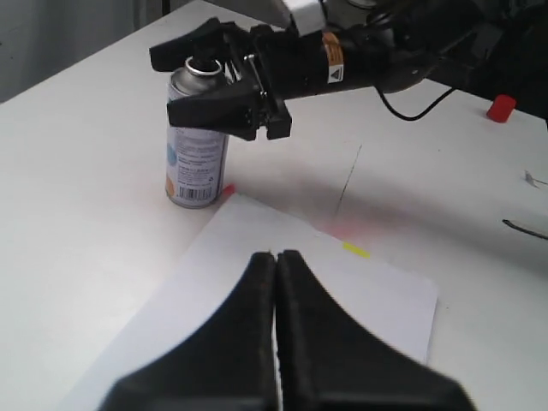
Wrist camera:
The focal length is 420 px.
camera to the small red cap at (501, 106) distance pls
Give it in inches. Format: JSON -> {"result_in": 28.4}
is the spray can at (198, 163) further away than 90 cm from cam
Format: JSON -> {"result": false}
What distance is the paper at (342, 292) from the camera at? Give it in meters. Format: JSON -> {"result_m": 0.400}
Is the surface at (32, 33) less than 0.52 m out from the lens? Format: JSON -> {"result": false}
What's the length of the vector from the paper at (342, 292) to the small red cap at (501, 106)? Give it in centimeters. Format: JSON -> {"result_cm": 51.1}
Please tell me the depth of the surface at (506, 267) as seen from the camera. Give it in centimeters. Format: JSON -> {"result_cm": 47.1}
